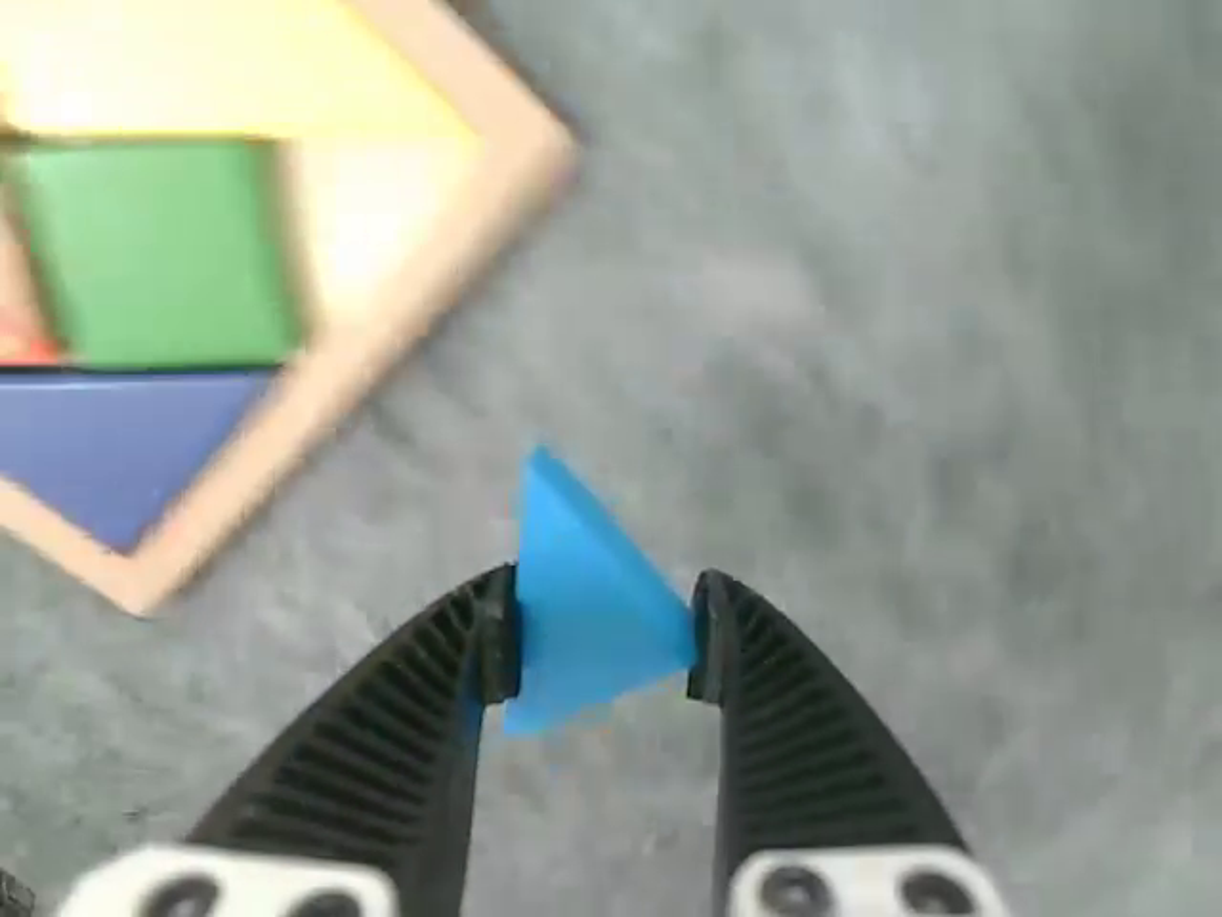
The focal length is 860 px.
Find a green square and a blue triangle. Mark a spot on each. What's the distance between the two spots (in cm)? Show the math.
Green square: at (155, 237), depth ~ 14.3 cm
Blue triangle: at (104, 447), depth ~ 15.6 cm
Difference across the image ~ 3.8 cm
Depth difference = 15.6 - 14.3 = 1.3 cm
Total distance = sqrt(difference across the image**2 + depth difference**2) = sqrt(3.8**2 + 1.3**2) = 4.0 cm
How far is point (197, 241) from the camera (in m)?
0.14
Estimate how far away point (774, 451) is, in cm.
17.6
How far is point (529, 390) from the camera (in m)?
0.17
